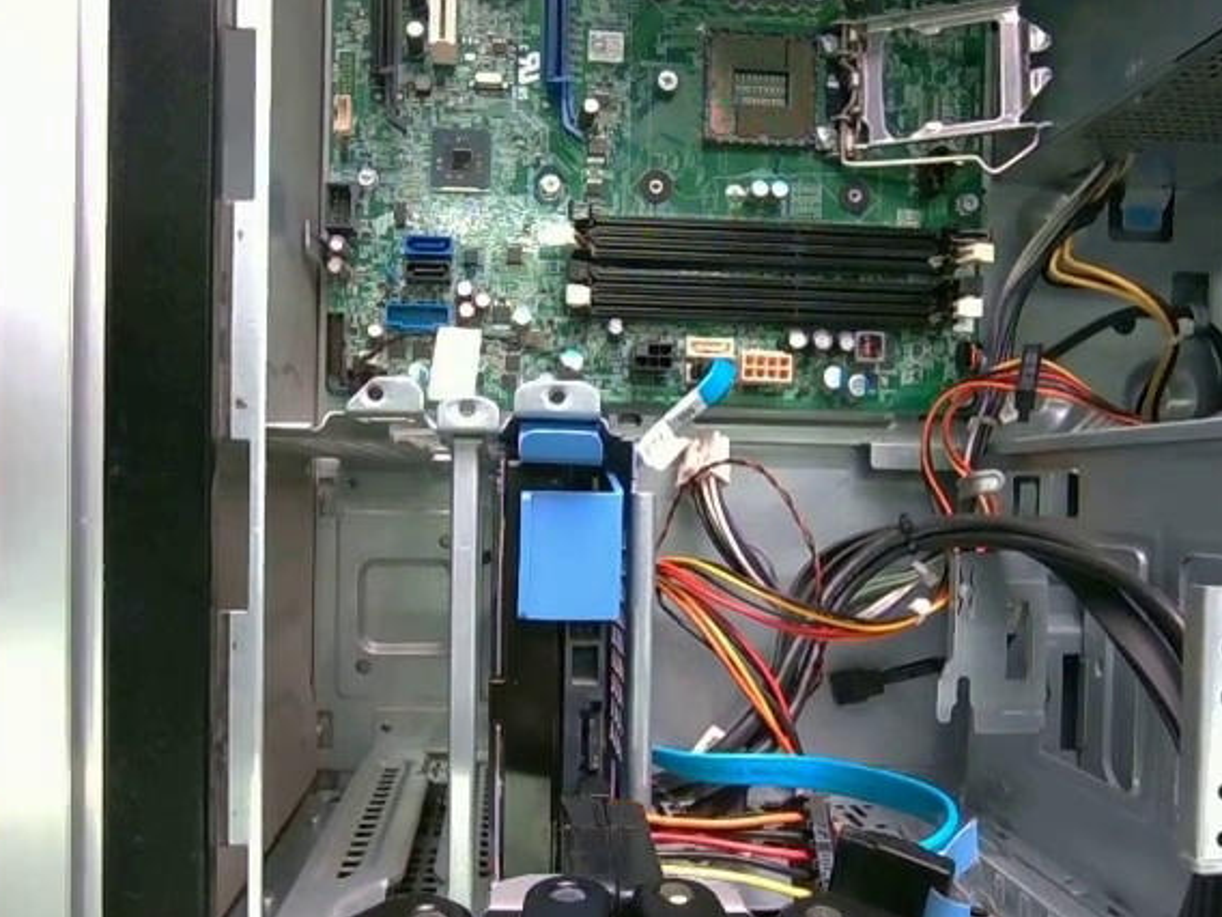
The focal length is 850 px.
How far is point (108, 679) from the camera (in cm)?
15.3
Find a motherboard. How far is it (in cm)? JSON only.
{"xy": [588, 177], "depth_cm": 31.3}
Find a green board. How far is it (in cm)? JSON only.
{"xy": [631, 33], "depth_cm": 31.5}
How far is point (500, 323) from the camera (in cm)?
31.2
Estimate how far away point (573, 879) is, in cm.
11.9
